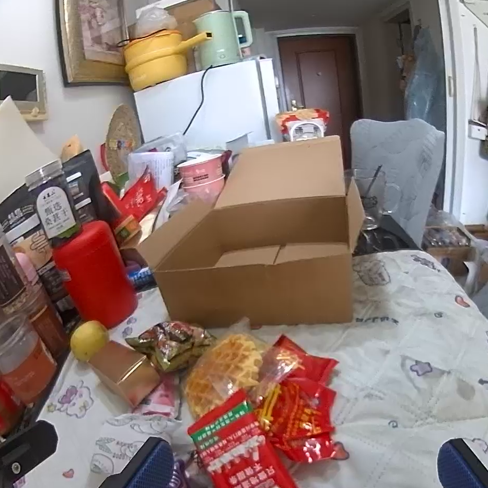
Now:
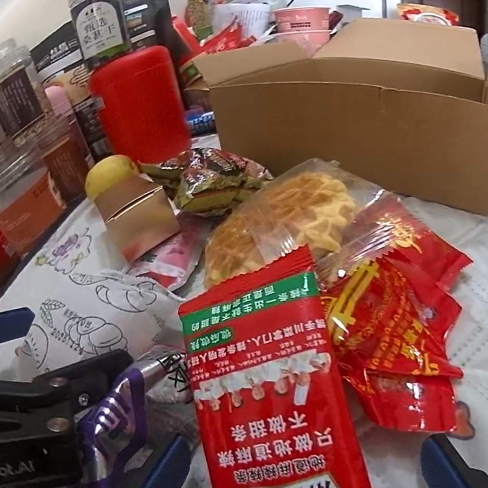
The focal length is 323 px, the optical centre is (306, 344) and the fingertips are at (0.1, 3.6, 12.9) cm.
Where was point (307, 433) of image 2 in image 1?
[263, 471]
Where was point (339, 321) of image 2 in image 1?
[266, 419]
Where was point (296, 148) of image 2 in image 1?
[219, 306]
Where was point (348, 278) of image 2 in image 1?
[265, 398]
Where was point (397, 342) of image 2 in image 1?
[297, 422]
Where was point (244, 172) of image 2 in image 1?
[192, 337]
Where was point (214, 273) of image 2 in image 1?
[197, 408]
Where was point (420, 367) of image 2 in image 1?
[310, 431]
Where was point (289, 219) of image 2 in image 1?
[229, 372]
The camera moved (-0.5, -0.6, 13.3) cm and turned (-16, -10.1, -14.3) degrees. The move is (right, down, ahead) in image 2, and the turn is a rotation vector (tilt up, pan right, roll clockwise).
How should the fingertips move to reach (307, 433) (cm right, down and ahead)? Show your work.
Match in image 1: (263, 471)
Lens distortion: too large to triangulate
Estimated depth ~ 9.8 cm
Right of the camera = (x - centre x) * depth / focal length = (307 - 306) * 9.8 / 323 = 0.0 cm
Down from the camera = (y - centre y) * depth / focal length = (433 - 344) * 9.8 / 323 = 2.7 cm
From the fingertips = (right, down, depth) - fingertips = (0.0, 2.7, 9.8) - (0.1, 3.6, 12.9) = (-0.1, -0.9, -3.1) cm
Would closing now pinch that exact spot? maybe
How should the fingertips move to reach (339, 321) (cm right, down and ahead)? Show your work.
Match in image 1: (266, 419)
Lens distortion: too large to triangulate
Estimated depth ~ 11.3 cm
Right of the camera = (x - centre x) * depth / focal length = (339 - 306) * 11.3 / 323 = 1.2 cm
Down from the camera = (y - centre y) * depth / focal length = (321 - 344) * 11.3 / 323 = -0.8 cm
From the fingertips = (right, down, depth) - fingertips = (1.2, -0.8, 11.3) - (0.1, 3.6, 12.9) = (1.1, -4.4, -1.6) cm
Would closing now pinch that exact spot? no
